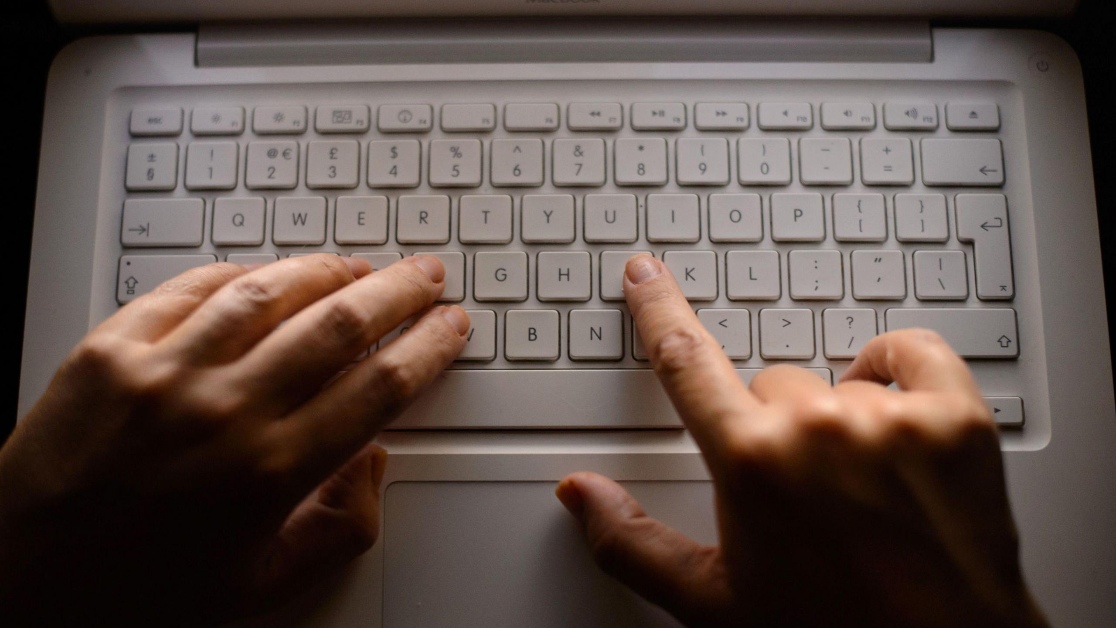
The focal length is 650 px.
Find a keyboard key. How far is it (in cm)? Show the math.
Location: (964, 329)
Edge pixels: (884, 313), (1018, 339)
Apparent span = √((1018 - 884)² + (339 - 313)²) = 136 px
Physical span ≈ 4.1 cm
Distance from the camera = focal length × physical span / apparent span = 650 × 4.1 / 136 = 19.6 cm
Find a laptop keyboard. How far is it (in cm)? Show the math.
Location: (605, 201)
Edge pixels: (130, 188), (1007, 241)
Apparent span = √((1007 - 130)² + (241 - 188)²) = 879 px
Physical span ≈ 27.0 cm
Distance from the camera = focal length × physical span / apparent span = 650 × 27.0 / 879 = 20.0 cm
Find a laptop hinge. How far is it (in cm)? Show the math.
Location: (559, 40)
Edge pixels: (196, 52), (927, 40)
Apparent span = √((927 - 196)² + (52 - 40)²) = 731 px
Physical span ≈ 23.7 cm
Distance from the camera = focal length × physical span / apparent span = 650 × 23.7 / 731 = 21.1 cm
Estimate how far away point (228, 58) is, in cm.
21.2
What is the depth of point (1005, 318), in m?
0.196
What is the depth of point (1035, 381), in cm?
19.5
